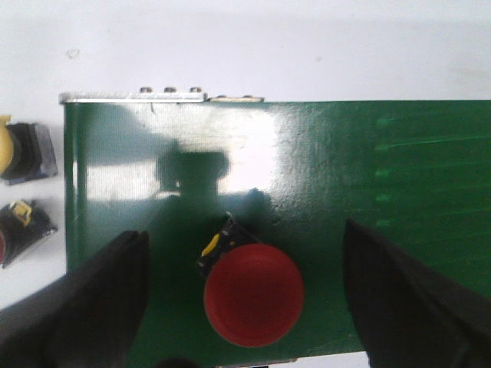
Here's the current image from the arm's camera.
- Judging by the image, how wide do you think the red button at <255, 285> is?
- Something like 4.3 cm.
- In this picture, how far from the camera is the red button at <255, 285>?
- Estimated at 16.0 cm.
